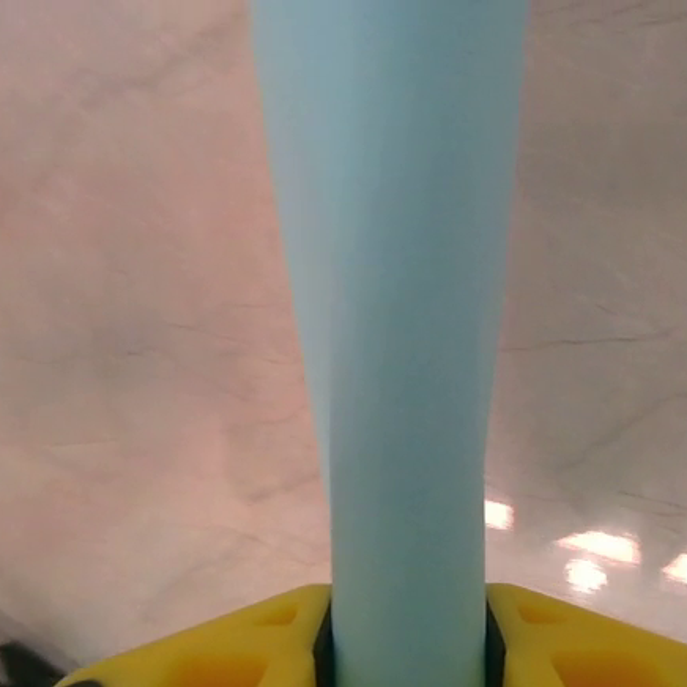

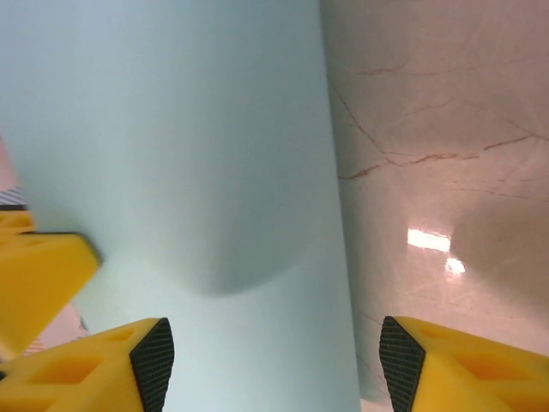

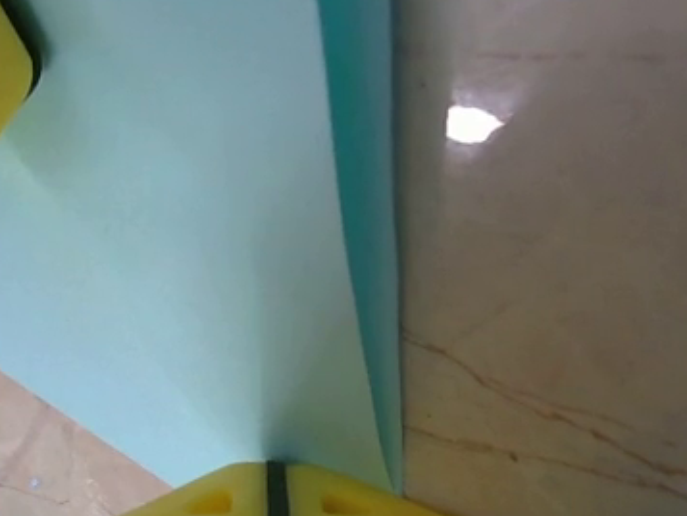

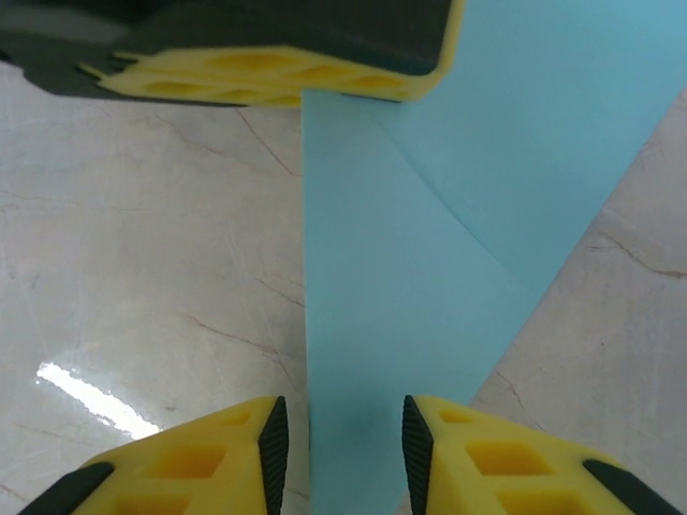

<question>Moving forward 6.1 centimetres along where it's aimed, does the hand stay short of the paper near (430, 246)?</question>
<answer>No.</answer>
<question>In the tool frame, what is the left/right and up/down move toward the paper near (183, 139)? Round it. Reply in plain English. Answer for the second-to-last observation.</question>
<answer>About 1 centimetre left and 5 centimetres up.</answer>
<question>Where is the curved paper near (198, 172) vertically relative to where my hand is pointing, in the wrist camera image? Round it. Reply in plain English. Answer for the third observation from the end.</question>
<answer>Shift 3 centimetres up to line up.</answer>
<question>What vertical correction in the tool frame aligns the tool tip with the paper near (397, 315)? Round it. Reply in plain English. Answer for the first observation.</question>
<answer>5 centimetres up.</answer>
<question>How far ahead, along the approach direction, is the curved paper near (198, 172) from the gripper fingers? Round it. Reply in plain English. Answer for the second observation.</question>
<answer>The curved paper near (198, 172): 4 centimetres.</answer>
